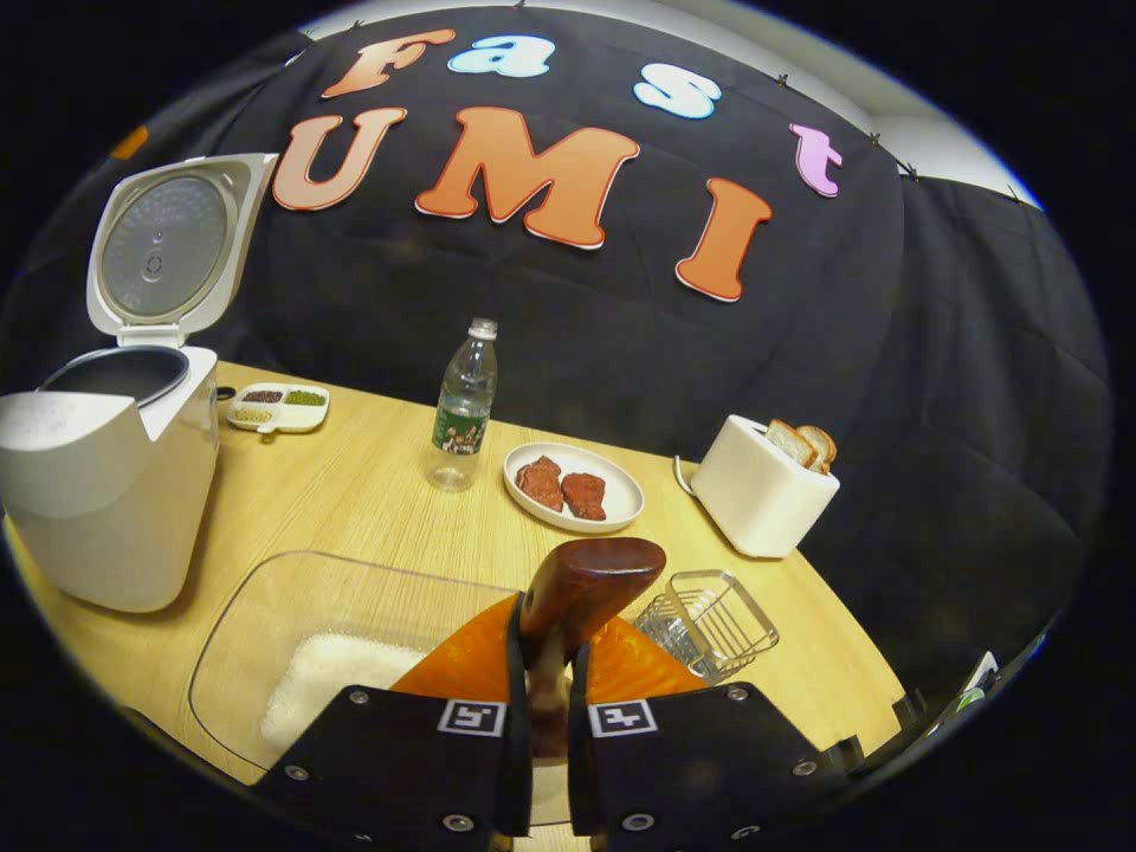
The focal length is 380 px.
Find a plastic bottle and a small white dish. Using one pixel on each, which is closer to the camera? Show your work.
Plastic bottle: at (470, 382), depth ≈ 40.8 cm
Small white dish: at (574, 459), depth ≈ 59.4 cm
Comparison: 40.8 < 59.4
Closer to the camera: plastic bottle
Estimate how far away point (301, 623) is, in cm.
19.9
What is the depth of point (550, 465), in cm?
55.2
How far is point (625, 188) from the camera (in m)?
0.559
